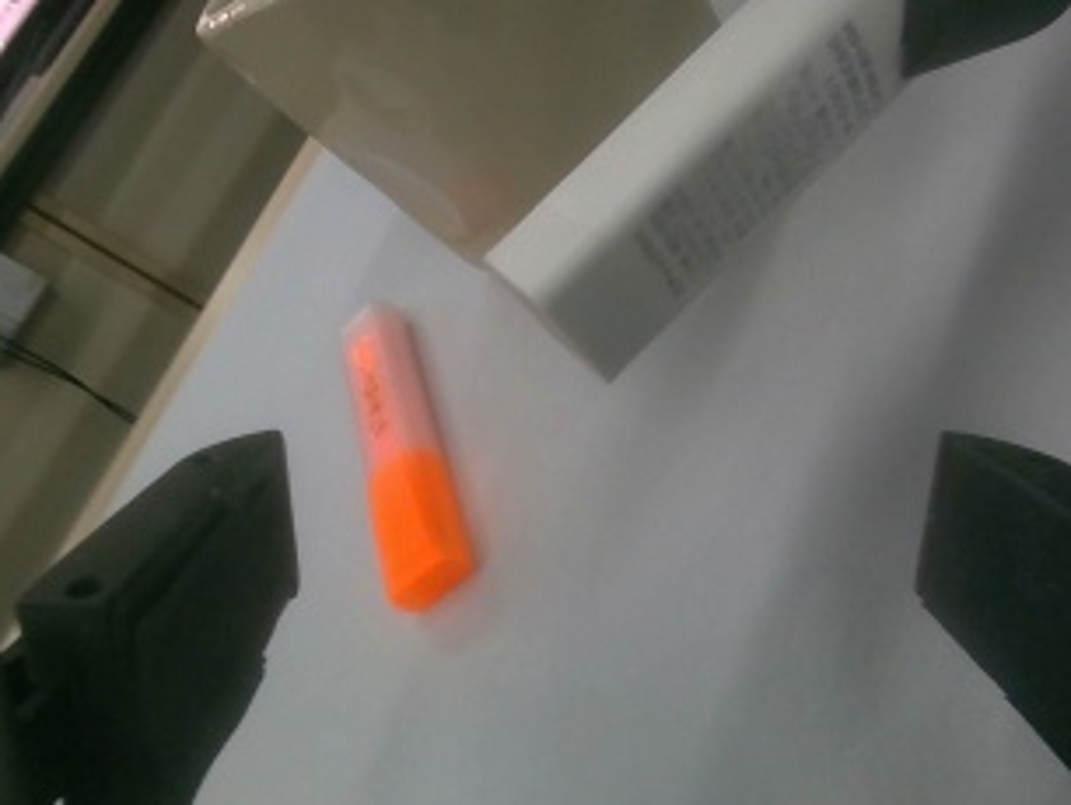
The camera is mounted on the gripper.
Q: Tell me if the orange highlighter would slide into a 60 mm opening without touching the sides.
A: Yes.
Q: If I'm looking through this camera, how far away is the orange highlighter?
A: 196 mm.
